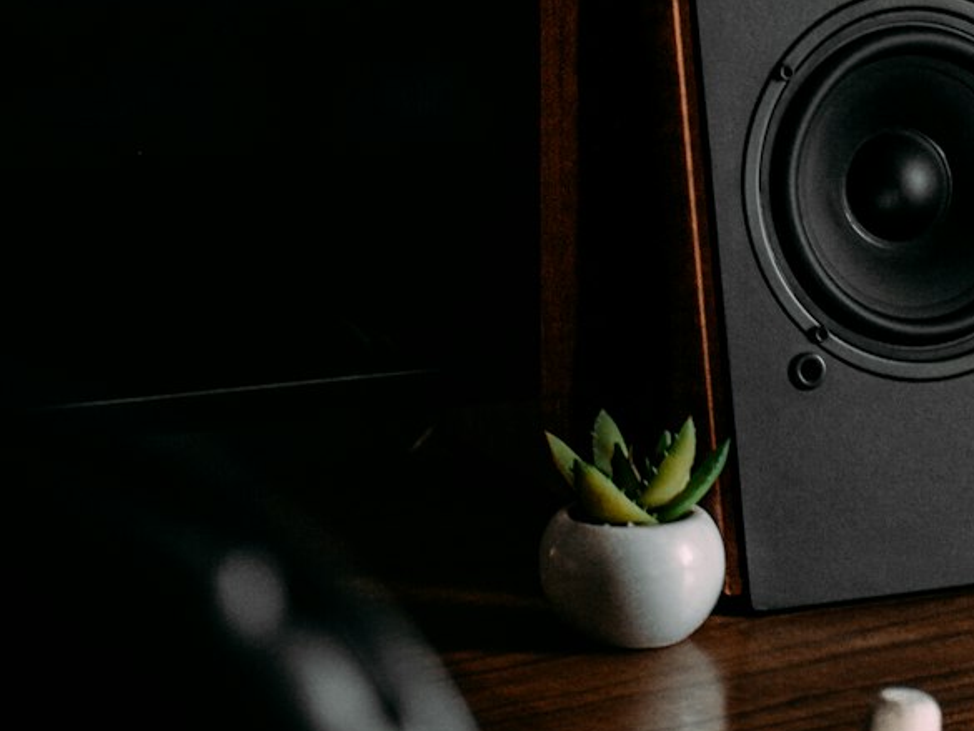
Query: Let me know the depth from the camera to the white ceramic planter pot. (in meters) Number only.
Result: 1.49
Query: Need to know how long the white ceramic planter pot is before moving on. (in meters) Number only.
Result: 0.06
